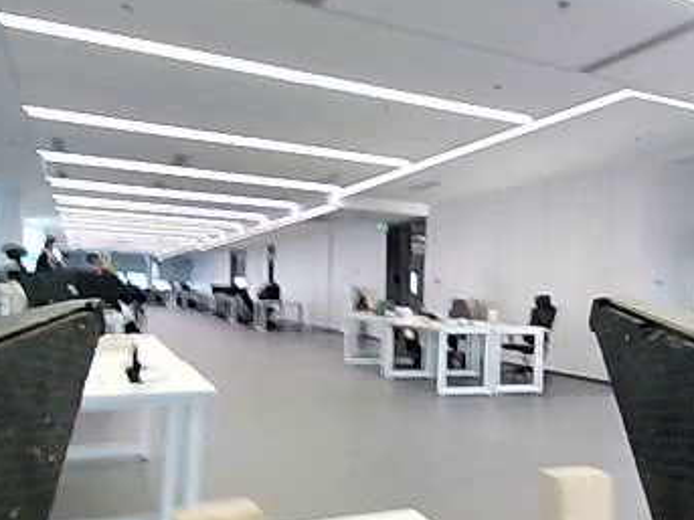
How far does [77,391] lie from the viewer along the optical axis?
0.09 metres

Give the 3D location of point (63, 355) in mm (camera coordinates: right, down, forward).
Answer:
(-41, 14, 87)

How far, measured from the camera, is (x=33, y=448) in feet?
0.26

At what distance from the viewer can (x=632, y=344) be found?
0.09 meters

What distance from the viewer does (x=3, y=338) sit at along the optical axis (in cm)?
7.3

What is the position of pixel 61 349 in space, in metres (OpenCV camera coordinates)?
(-0.041, 0.013, 0.086)

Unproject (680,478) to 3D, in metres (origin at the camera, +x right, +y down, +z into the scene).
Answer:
(0.040, 0.026, 0.073)

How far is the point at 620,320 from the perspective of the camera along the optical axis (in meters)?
0.09

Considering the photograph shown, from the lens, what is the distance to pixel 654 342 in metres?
0.08

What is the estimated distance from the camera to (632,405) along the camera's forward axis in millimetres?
87

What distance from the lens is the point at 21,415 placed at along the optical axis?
7.6cm

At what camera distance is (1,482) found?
0.07 metres
